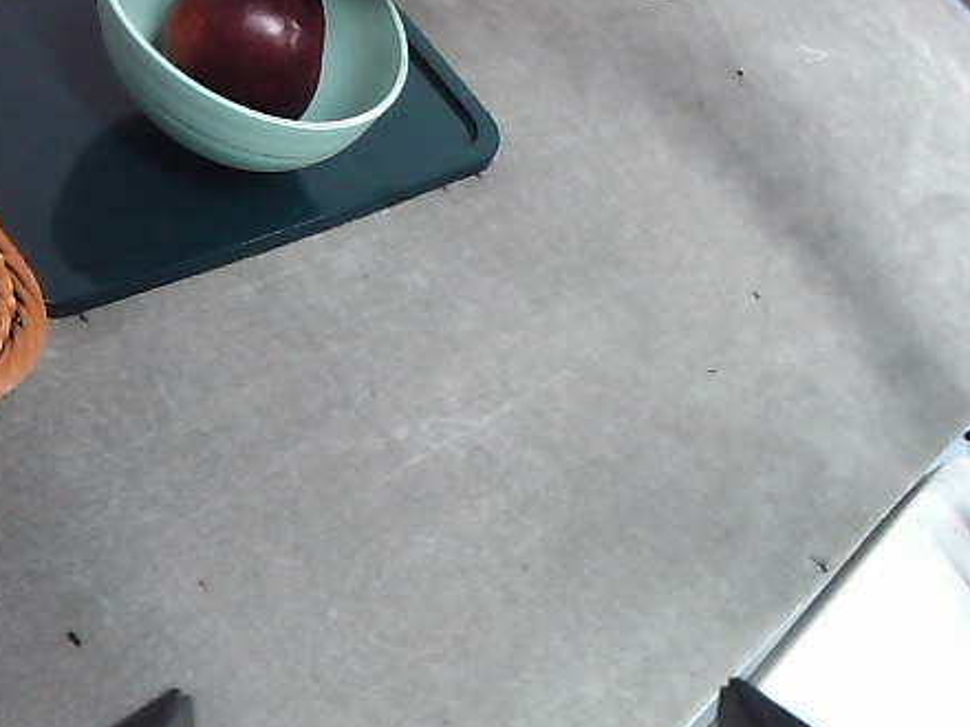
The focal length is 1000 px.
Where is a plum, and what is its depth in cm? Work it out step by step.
Location: (252, 27)
Endpoints: (173, 2), (322, 56)
Apparent size = √((322 - 173)² + (56 - 2)²) = 158 px
Actual size ≈ 5.9 cm
Depth = focal length · actual size / apparent size = 1000 · 5.9 / 158 = 37.3 cm
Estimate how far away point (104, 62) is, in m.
0.426
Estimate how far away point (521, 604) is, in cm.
38.3
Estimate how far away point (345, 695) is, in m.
0.336
